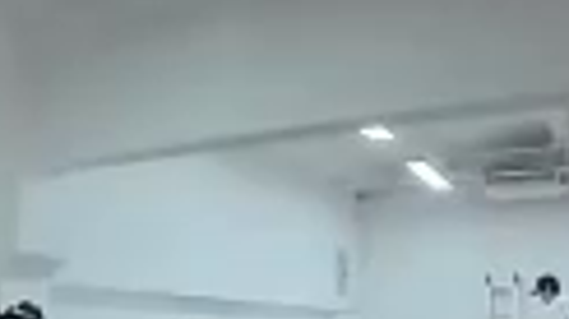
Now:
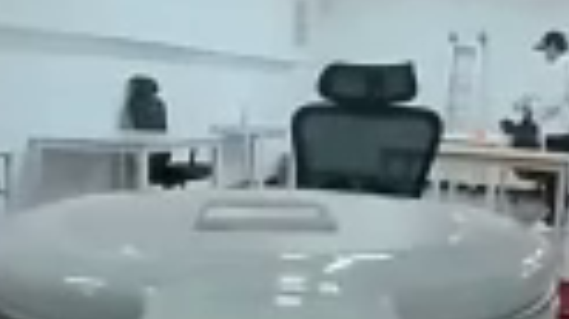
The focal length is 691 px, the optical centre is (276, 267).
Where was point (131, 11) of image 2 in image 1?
[192, 270]
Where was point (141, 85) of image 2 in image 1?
out of view
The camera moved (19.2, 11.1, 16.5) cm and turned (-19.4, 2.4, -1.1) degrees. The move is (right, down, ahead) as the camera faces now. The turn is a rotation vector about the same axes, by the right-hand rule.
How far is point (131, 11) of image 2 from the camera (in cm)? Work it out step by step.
Match in image 1: (192, 270)
Lens distortion: too large to triangulate
Depth by eye ≈ 479.4 cm
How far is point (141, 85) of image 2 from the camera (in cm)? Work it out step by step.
Match in image 1: out of view, so can't triangulate
Depth by eye ≈ 517.7 cm
